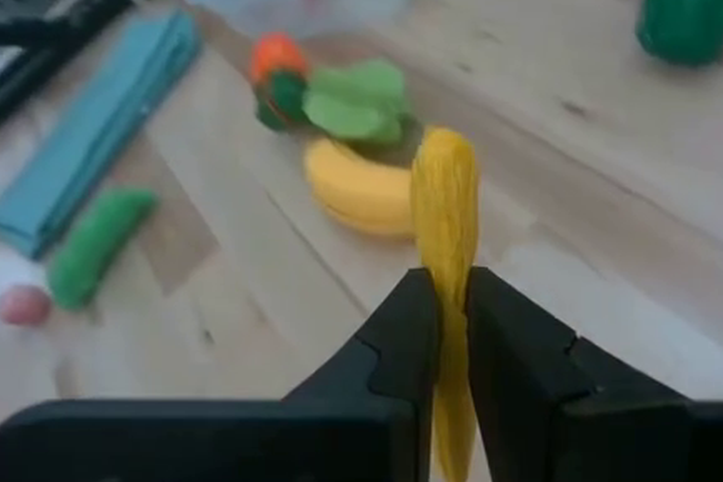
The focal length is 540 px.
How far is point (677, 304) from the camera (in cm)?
20.9
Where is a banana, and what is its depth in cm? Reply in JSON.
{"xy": [359, 185], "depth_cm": 27.2}
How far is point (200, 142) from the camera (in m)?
0.405
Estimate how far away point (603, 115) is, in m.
0.268
